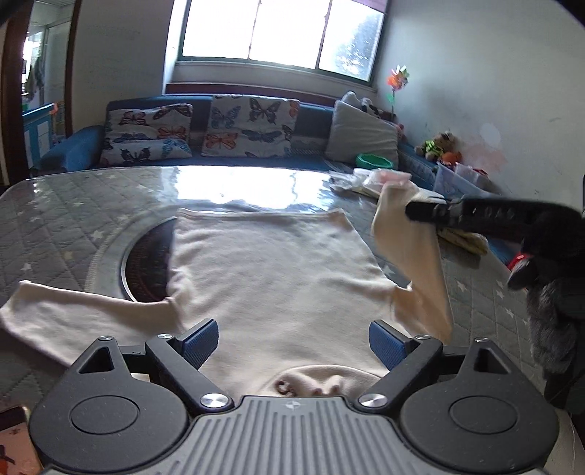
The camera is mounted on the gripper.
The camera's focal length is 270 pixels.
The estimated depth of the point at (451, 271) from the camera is 16.7 in.
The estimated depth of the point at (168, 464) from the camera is 1.5 in.
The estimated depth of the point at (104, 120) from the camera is 57.2 in.
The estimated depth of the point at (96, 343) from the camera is 3.1 in.
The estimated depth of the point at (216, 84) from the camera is 70.4 in.
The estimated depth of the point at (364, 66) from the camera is 95.7 in.
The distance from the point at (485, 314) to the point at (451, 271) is 4.1 in.
